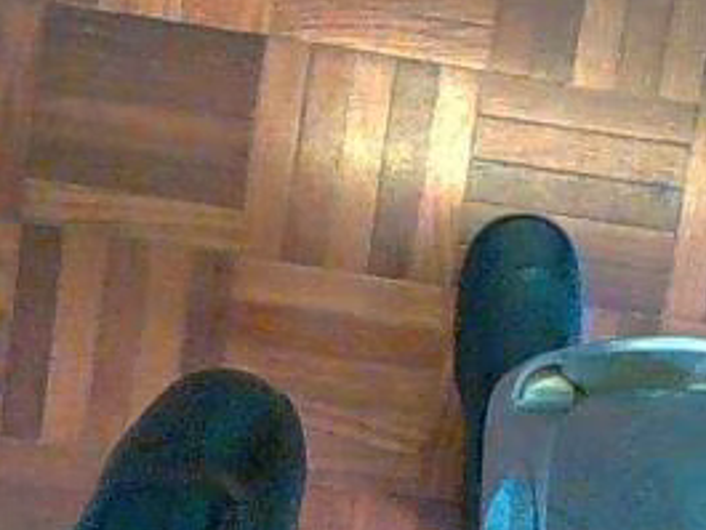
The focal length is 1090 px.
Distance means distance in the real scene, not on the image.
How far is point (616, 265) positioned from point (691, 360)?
29.9 centimetres

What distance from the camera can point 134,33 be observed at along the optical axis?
629mm

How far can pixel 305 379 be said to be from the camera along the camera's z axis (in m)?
0.626

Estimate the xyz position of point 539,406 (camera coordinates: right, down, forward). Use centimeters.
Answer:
(5.9, 4.4, 33.4)

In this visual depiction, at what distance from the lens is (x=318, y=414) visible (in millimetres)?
627

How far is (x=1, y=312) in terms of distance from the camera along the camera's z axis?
2.079 feet

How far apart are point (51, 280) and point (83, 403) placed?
2.81 inches

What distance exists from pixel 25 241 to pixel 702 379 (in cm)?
42.7

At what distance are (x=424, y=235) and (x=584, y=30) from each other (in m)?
0.147

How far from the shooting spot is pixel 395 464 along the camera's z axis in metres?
0.623

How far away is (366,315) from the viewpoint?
0.624m

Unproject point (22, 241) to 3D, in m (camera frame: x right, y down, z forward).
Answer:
(-0.183, -0.012, 0.633)

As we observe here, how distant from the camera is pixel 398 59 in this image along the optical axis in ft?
2.036

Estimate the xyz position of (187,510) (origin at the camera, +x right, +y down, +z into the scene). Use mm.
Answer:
(-11, 16, 73)

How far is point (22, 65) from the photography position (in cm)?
63.3

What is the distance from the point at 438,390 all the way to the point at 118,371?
18.2cm

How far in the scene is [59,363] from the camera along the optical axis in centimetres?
63.1

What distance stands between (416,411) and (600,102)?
8.10 inches
